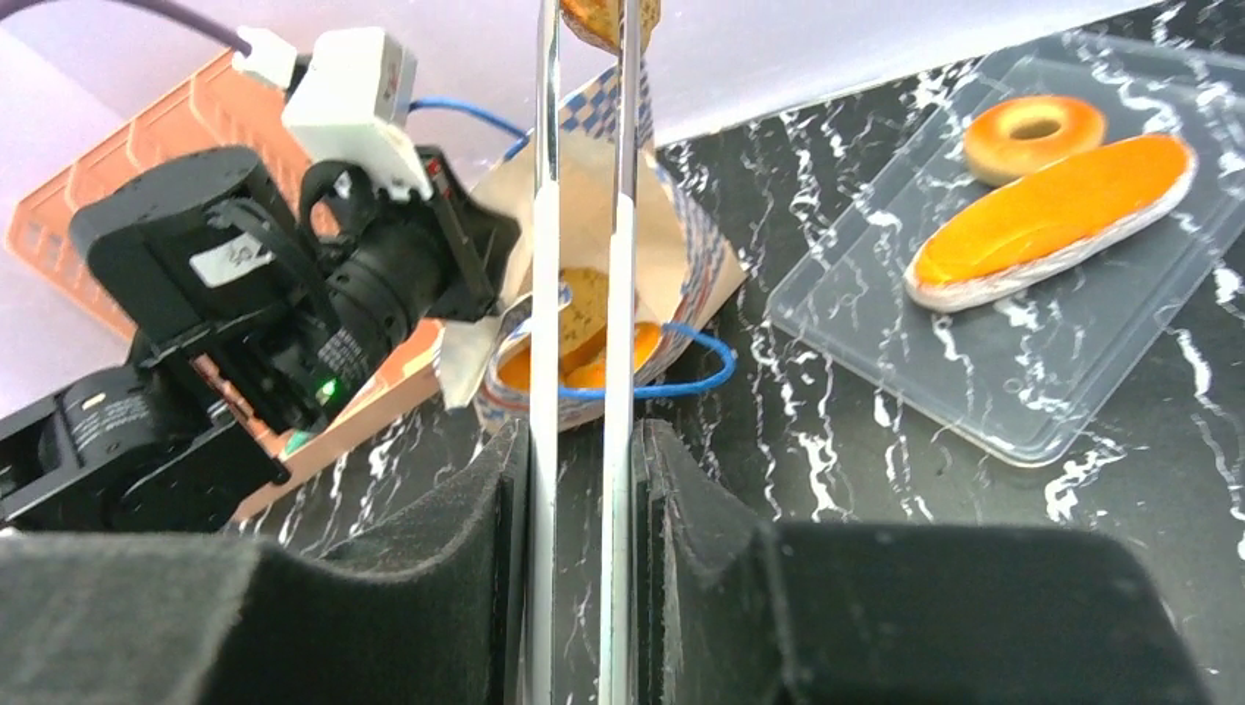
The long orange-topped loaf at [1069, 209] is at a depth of 45 centimetres.
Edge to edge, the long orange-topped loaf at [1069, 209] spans 8 centimetres.
